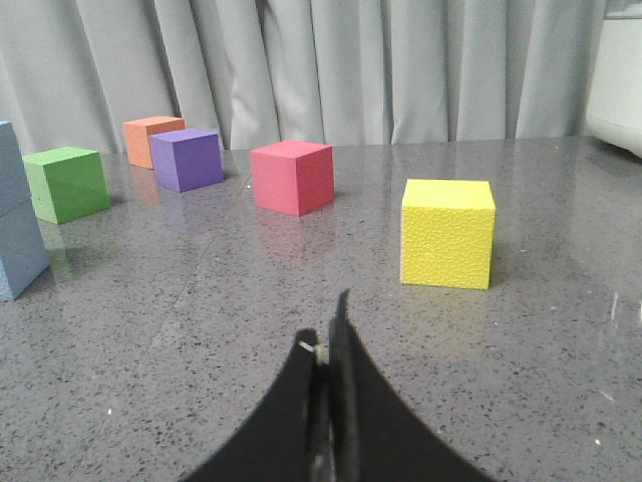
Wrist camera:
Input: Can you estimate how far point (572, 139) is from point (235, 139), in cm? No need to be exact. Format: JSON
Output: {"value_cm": 51}
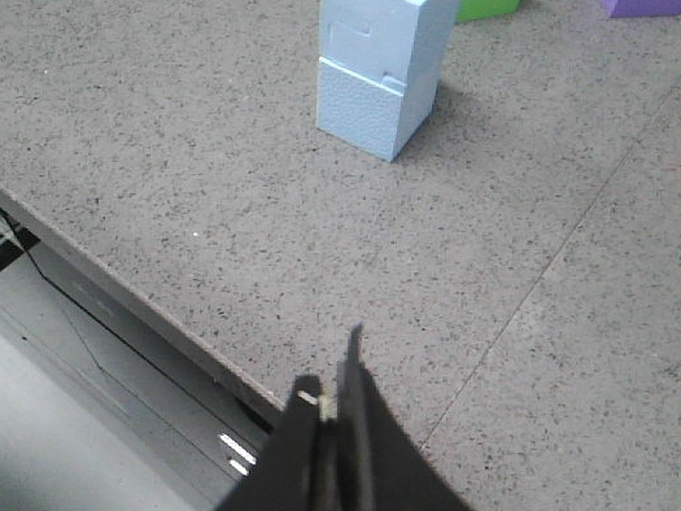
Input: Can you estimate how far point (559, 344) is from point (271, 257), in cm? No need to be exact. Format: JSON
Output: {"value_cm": 17}
